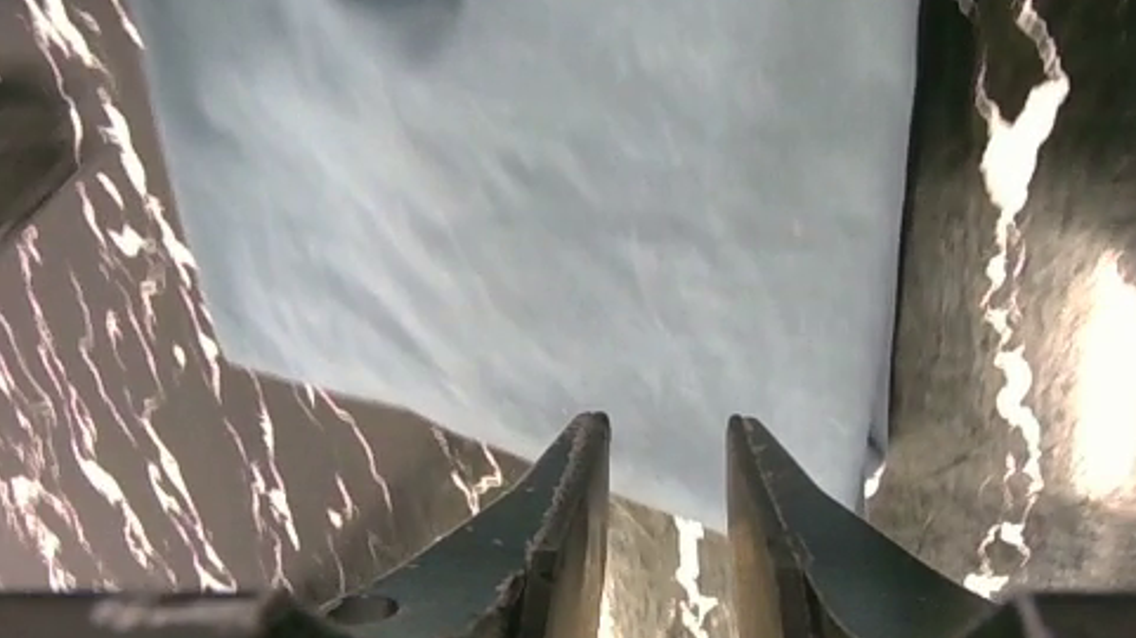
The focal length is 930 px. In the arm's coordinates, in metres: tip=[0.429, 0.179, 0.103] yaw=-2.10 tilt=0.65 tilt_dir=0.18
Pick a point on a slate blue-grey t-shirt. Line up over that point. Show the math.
Slate blue-grey t-shirt: at (527, 27)
Going straight down, the gripper lands at: (803, 296)
Offset right in the picture ≈ -0.065 m
Offset up in the picture ≈ 0.056 m
Picture right, in the arm's axes = (cos(yaw), sin(yaw)) = (cos(-2.10), sin(-2.10)) = (-0.505, -0.863)
Picture up, in the arm's axes = (-sin(yaw), cos(yaw)) = (0.863, -0.505)
Move = offset right · picture right + offset up · picture up = -0.065 · (-0.505, -0.863) + 0.056 · (0.863, -0.505) = (0.081, 0.028) m
Target = tip + move = (0.429, 0.179) + (0.081, 0.028) = (0.510, 0.207) m
Distance to move = √(0.081² + 0.028²) = 0.086 m
Lined up before moving (within 0.02 m)? 0.086 ≥ 0.02, so no
